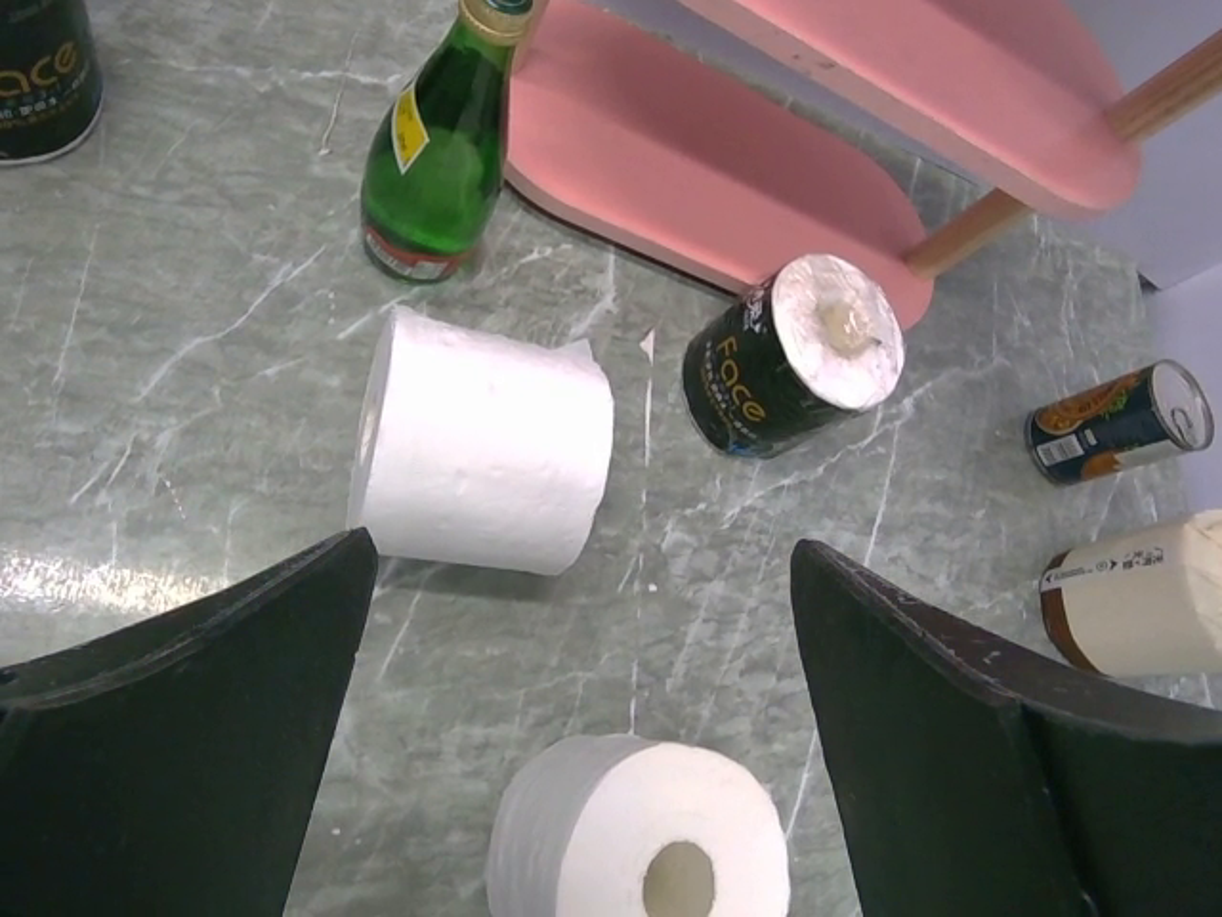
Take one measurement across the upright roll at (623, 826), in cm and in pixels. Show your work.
Real size ~ 13.4 cm
Edge pixels: (495, 826), (779, 826)
Size in pixels = 779 - 495 = 284 px
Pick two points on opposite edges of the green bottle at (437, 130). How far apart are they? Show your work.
Real size ~ 5.8 cm
Edge pixels: (383, 117), (506, 148)
Size in pixels = sqrt((506 - 383)**2 + (148 - 117)**2) = 127 px
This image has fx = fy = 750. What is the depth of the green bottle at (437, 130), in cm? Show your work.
Depth = focal length * real size / size in pixels = 750 * 5.8 / 127 = 34.3 cm
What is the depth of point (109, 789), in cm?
7.3
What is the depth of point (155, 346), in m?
0.37
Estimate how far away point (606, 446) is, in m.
0.34
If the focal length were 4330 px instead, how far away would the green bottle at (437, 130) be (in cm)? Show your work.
Depth = focal length * real size / size in pixels = 4330 * 5.8 / 127 = 197.7 cm
